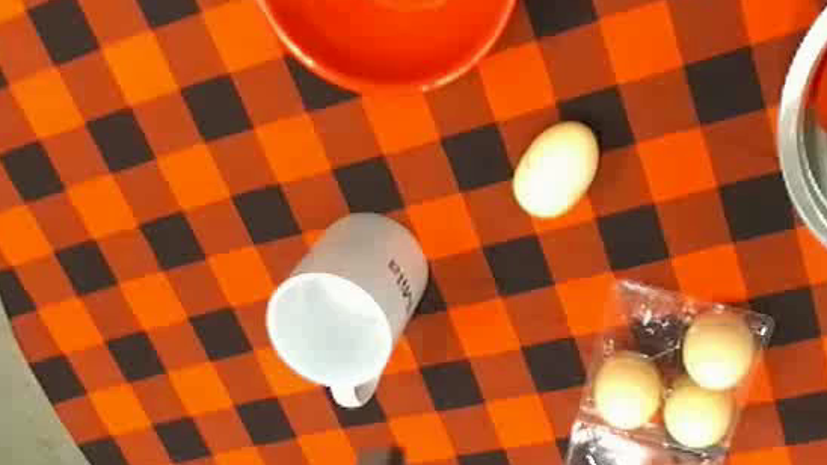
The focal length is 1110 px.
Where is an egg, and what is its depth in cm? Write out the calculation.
Position in the image: (559, 160)
Opposite edges: (521, 205), (592, 134)
Apparent span = √((592 − 521)² + (205 − 134)²) = 100 px
True span ≈ 6.0 cm
Depth = focal length × true span / apparent span = 1110 × 6.0 / 100 = 66.6 cm
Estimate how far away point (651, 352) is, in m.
0.761
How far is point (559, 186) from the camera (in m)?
0.665
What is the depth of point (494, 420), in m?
0.829
